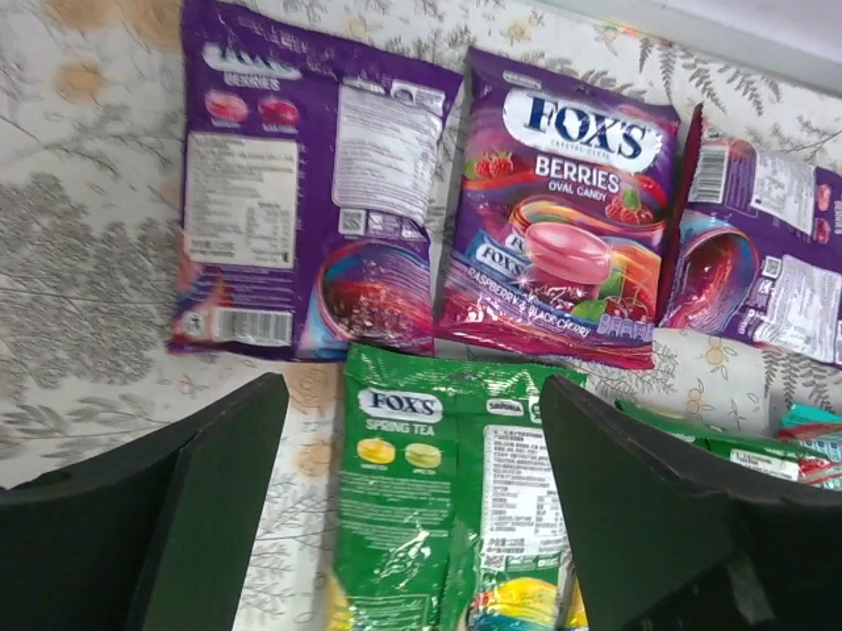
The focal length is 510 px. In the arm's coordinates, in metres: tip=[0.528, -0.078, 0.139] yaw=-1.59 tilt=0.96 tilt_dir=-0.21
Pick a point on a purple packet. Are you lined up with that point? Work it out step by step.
Purple packet: pixel (758, 266)
Spot straight below the gripper: (357, 371)
Gap right in the picture ≈ 0.242 m
Gap up in the picture ≈ 0.064 m
Picture right, in the arm's axes = (cos(yaw), sin(yaw)) = (cos(-1.59), sin(-1.59)) = (-0.019, -1.000)
Picture up, in the arm's axes = (-sin(yaw), cos(yaw)) = (1.000, -0.019)
Move = gap right × picture right + gap up × picture up = 0.242 × (-0.019, -1.000) + 0.064 × (1.000, -0.019) = (0.059, -0.243) m
New position = tip + move = (0.528, -0.078) + (0.059, -0.243) = (0.587, -0.321) m
Length of the move = √(0.059² + (-0.243)²) = 0.250 m
Lined up (within 0.02 m)? 0.250 ≥ 0.02, so no
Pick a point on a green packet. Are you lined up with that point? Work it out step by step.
Green packet: pixel (419, 509)
Spot straight below the gripper: (357, 371)
Gap right in the picture ≈ 0.029 m
Gap up in the picture ≈ -0.066 m
Picture right, in the arm's axes = (cos(yaw), sin(yaw)) = (cos(-1.59), sin(-1.59)) = (-0.019, -1.000)
Picture up, in the arm's axes = (-sin(yaw), cos(yaw)) = (1.000, -0.019)
Move = gap right × picture right + gap up × picture up = 0.029 × (-0.019, -1.000) + (-0.066) × (1.000, -0.019) = (-0.067, -0.028) m
New position = tip + move = (0.528, -0.078) + (-0.067, -0.028) = (0.461, -0.106) m
Length of the move = √((-0.067)² + (-0.028)²) = 0.073 m
Lined up (within 0.02 m)? 0.073 ≥ 0.02, so no
